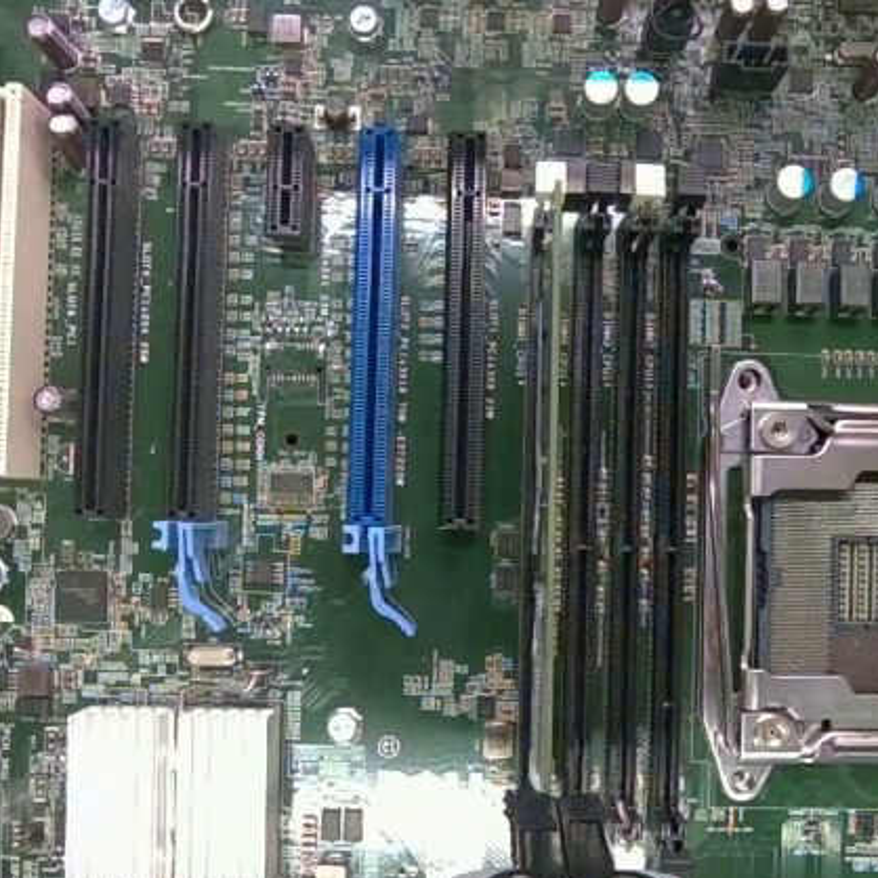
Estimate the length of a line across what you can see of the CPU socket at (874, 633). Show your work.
Real size ≈ 8.4 cm
Edges: (873, 760), (876, 405)
Apparent size = √((876 − 873)² + (760 − 405)²) = 355 px
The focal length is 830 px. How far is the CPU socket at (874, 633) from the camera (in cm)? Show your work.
Distance from the camera = focal length × real size / apparent size = 830 × 8.4 / 355 = 19.6 cm
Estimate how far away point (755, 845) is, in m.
0.196
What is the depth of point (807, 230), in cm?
19.9
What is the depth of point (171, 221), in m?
0.194
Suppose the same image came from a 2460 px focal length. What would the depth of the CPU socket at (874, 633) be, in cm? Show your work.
Distance from the camera = focal length × real size / apparent size = 2460 × 8.4 / 355 = 58.2 cm
